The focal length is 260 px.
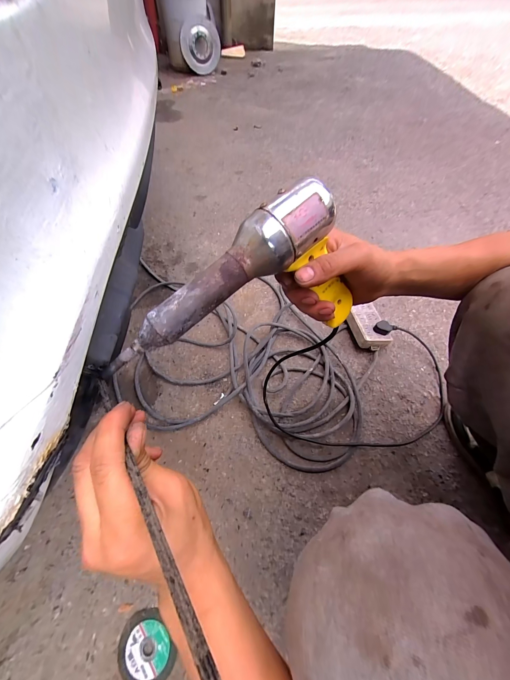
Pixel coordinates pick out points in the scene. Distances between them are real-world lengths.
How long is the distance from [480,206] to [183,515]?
1.295m

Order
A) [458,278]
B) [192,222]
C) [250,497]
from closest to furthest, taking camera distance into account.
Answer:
[458,278]
[250,497]
[192,222]

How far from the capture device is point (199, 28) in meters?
1.206

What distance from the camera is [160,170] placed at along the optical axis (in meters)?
1.074

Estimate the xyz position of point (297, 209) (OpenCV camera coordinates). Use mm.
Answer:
(33, -106, 209)

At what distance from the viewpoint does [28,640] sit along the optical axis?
389 millimetres

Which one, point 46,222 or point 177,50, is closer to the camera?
point 46,222

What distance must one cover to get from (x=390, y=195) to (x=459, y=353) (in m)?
0.908

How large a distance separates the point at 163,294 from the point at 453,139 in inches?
58.58

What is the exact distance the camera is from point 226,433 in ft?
1.773

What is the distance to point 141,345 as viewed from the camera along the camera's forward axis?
21.3 cm

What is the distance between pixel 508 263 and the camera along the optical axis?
297mm

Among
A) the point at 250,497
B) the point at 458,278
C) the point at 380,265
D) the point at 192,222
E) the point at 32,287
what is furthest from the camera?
the point at 192,222

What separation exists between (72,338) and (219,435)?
0.432 meters

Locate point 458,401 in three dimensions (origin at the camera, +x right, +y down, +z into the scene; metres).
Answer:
(0.255, 0.078, 0.339)

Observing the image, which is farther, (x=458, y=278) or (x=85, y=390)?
(x=458, y=278)

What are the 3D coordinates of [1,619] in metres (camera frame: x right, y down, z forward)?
(-0.406, 0.446, 0.409)

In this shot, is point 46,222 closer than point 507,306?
Yes

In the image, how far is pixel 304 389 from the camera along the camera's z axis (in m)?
0.588

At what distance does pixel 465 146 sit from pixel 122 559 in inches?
68.40

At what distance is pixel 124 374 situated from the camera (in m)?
0.608

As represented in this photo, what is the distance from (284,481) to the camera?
498 millimetres

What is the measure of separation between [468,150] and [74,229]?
1.609 m
